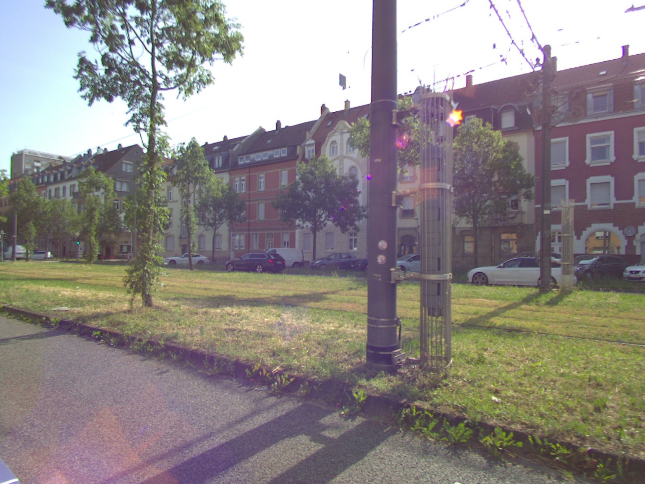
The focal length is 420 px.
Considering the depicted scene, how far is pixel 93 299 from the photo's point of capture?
10.9 m

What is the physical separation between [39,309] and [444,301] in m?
9.90

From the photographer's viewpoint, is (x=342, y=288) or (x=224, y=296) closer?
(x=224, y=296)

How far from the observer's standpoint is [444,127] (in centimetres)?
431

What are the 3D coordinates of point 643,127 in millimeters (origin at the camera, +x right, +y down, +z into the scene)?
(21919, -7616, 29362)

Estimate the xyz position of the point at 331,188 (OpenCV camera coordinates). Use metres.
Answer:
(0.64, -4.04, 32.61)

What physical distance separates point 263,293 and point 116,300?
15.0ft

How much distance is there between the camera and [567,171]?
32027mm

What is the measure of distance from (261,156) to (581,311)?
44.3m

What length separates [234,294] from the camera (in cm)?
1338

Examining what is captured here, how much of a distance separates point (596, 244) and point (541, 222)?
2570 centimetres

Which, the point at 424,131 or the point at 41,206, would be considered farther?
the point at 41,206

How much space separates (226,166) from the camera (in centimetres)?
5450

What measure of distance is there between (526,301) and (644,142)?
25.3 meters

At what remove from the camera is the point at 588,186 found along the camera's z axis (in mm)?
31147

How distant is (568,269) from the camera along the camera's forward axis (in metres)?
18.2

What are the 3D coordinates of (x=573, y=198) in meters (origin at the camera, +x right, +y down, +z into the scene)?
(18.58, -3.12, 31.68)

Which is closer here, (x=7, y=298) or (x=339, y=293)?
(x=7, y=298)

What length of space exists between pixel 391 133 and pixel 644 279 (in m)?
21.2

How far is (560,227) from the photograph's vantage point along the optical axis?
32097mm

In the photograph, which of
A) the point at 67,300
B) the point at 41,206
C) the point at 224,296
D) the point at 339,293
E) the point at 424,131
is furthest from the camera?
the point at 41,206

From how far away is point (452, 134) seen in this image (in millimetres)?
4348

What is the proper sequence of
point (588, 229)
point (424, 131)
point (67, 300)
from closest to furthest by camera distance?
point (424, 131)
point (67, 300)
point (588, 229)
